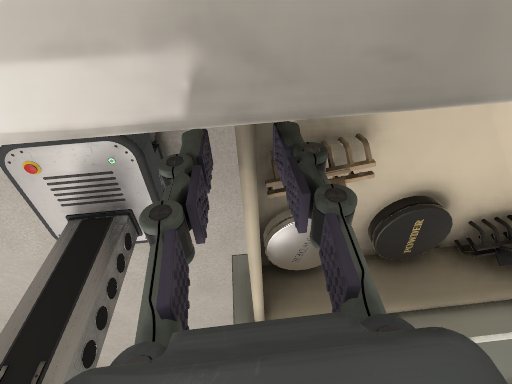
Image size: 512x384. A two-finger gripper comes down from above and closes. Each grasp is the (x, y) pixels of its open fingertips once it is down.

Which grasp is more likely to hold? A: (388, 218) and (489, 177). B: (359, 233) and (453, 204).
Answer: B

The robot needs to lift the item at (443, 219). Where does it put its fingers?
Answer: [[359, 240], [452, 202]]

